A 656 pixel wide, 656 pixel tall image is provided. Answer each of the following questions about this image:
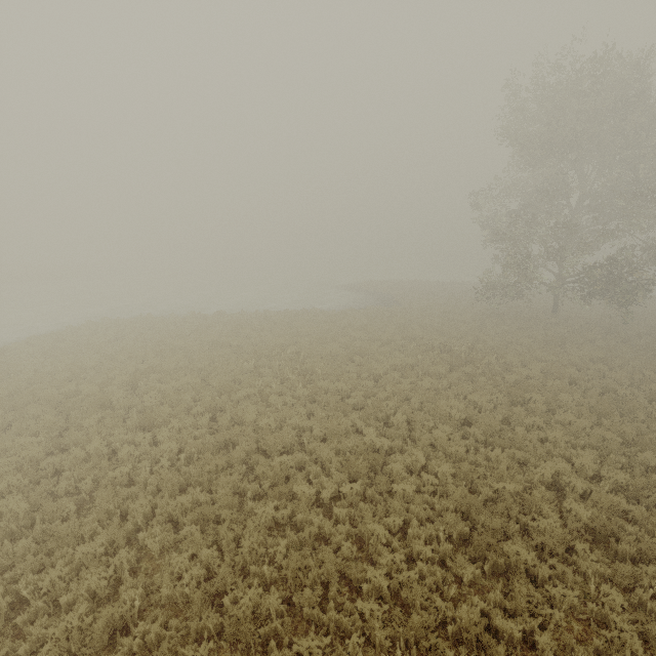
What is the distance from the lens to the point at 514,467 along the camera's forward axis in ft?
31.2

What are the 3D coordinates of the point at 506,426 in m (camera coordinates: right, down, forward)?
(6.19, 3.42, 11.34)

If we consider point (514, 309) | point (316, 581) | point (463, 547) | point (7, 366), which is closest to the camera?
point (316, 581)

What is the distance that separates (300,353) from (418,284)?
29498mm

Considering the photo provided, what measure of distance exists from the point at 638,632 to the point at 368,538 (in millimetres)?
4771

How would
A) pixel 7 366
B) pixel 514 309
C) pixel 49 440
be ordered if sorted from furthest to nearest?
1. pixel 514 309
2. pixel 7 366
3. pixel 49 440

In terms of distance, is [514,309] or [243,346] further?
[514,309]

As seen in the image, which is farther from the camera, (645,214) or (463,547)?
(645,214)

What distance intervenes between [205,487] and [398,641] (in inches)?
218

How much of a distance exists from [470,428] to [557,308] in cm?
2151

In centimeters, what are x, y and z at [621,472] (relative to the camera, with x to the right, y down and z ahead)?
(779, 382, 870)

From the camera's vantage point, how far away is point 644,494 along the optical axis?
8.30 metres

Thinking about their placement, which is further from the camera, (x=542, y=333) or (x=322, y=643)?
(x=542, y=333)

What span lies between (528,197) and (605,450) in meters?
24.1

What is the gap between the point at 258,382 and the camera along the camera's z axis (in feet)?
45.6

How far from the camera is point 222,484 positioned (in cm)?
855

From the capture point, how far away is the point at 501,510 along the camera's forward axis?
7.67 meters

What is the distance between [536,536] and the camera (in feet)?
22.7

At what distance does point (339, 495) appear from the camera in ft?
28.4

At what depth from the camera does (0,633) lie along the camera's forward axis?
5.59 m

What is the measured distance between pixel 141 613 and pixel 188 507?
2258 millimetres

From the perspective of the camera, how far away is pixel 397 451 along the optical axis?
10055 mm
